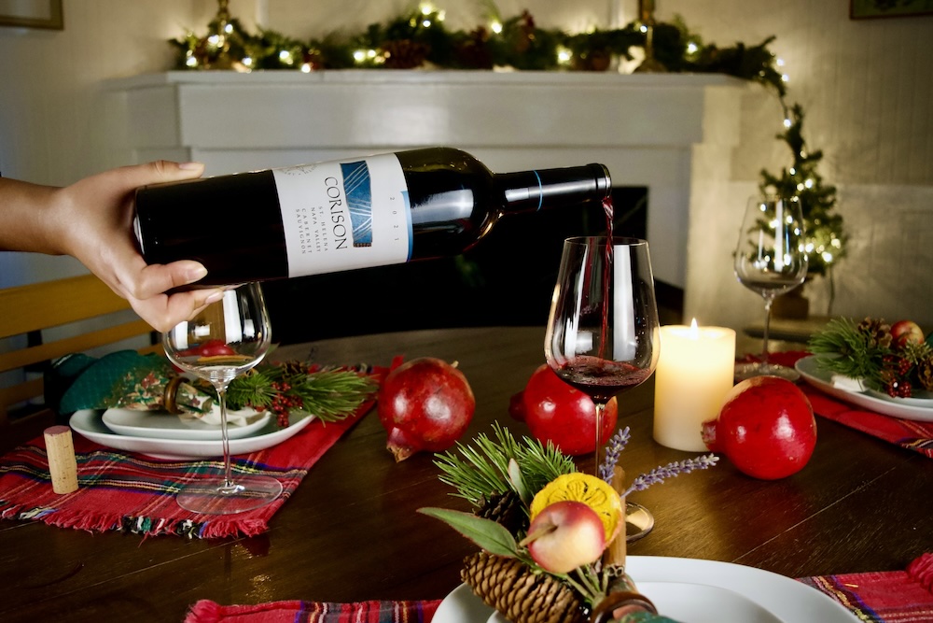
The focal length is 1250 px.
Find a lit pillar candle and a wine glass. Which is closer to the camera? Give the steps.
Lit pillar candle: at (690, 382), depth: about 107.9 cm
Wine glass: at (605, 329), depth: about 89.6 cm
Compare the depths: 89.6 < 107.9
Answer: wine glass
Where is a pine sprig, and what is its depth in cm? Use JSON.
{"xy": [301, 390], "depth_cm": 114.9}
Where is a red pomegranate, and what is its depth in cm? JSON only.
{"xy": [764, 428], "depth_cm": 99.8}
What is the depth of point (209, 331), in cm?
99.8
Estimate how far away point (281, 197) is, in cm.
94.1
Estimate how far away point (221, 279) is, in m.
1.00
